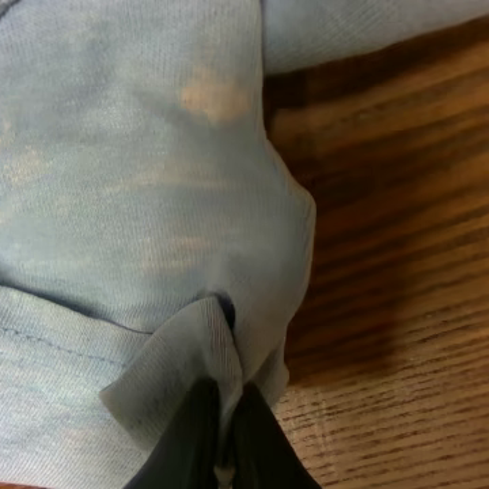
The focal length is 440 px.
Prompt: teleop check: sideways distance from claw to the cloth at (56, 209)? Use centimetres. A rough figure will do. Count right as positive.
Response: -4

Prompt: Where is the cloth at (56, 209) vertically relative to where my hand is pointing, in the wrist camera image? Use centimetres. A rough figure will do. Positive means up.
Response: 4

